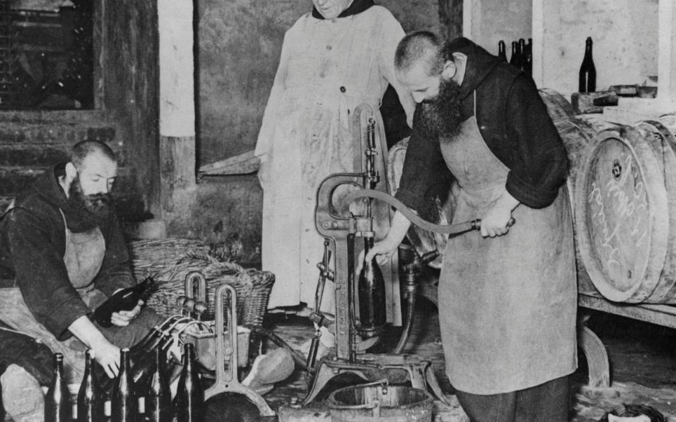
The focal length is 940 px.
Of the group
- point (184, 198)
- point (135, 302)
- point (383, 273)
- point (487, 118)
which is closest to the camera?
point (487, 118)

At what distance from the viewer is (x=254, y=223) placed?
8572 millimetres

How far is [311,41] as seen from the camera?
6.30 m

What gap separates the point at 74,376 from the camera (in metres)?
4.49

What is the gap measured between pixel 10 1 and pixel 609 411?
31.0 ft

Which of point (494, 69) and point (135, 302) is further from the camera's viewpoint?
point (135, 302)

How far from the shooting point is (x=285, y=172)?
251 inches

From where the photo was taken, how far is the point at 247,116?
8937 millimetres

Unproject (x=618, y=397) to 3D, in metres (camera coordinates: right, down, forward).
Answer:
(1.48, 0.98, 5.01)

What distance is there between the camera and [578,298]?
465 centimetres

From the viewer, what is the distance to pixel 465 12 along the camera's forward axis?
748 cm

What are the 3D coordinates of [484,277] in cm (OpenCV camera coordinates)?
(62, 28, 404)

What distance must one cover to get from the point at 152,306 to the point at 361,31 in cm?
224

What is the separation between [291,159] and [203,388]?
223 cm

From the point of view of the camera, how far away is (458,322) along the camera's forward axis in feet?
13.6

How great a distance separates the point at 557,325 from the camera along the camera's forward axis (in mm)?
4094

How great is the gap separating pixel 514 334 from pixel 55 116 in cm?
682

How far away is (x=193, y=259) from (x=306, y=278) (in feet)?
2.53

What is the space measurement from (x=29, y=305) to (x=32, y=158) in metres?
5.19

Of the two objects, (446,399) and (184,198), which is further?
(184,198)

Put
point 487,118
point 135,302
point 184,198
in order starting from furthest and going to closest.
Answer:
point 184,198, point 135,302, point 487,118

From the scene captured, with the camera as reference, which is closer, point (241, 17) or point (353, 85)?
point (353, 85)

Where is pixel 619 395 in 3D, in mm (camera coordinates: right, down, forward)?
(1497, 983, 5042)
